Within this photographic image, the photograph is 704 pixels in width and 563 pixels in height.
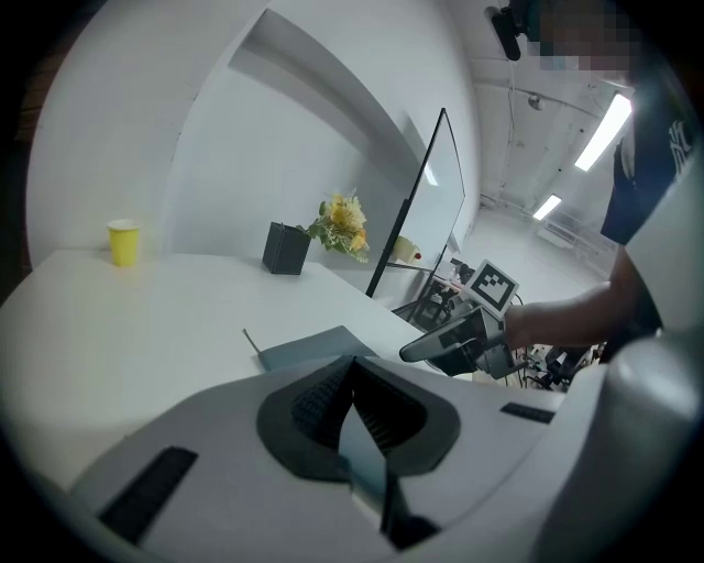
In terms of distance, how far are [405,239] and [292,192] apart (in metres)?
0.541

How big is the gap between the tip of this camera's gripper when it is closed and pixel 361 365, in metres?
0.013

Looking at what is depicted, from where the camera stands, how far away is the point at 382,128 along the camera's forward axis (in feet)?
2.163

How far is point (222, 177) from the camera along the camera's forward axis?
409 millimetres

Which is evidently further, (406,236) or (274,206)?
(406,236)

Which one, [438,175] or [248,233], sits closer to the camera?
[248,233]

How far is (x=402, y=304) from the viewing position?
2462 mm

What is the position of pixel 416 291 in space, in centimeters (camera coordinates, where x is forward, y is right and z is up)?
(281.3, 113.2, -24.4)

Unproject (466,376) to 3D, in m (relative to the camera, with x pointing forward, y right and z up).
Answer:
(0.283, 0.246, -0.211)

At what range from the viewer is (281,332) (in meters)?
0.236

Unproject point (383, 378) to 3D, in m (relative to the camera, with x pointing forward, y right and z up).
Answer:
(0.079, 0.017, -0.054)

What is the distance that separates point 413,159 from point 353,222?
2.792 ft

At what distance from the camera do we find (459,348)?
0.680 feet

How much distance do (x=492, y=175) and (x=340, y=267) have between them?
3870 mm

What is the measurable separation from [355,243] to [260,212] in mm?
426

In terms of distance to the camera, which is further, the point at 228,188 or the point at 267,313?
the point at 228,188

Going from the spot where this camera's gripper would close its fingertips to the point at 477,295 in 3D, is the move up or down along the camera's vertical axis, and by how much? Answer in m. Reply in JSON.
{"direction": "up", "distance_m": 0.031}

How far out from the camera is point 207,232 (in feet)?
1.482

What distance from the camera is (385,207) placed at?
1098 millimetres

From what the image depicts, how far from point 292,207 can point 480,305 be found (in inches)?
27.88

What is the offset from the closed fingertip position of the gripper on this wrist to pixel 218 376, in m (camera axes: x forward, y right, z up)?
(0.022, -0.149, -0.051)

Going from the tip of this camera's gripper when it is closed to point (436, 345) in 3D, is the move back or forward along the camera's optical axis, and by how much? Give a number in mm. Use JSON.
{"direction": "forward", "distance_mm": 93}

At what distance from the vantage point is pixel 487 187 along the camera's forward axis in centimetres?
296.3

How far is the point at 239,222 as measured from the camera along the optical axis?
1.714 ft

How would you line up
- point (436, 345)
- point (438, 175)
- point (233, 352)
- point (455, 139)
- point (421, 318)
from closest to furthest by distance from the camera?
point (233, 352) → point (436, 345) → point (438, 175) → point (455, 139) → point (421, 318)

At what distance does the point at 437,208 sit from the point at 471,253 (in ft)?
13.367

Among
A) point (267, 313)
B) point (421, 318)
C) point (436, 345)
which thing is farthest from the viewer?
point (421, 318)
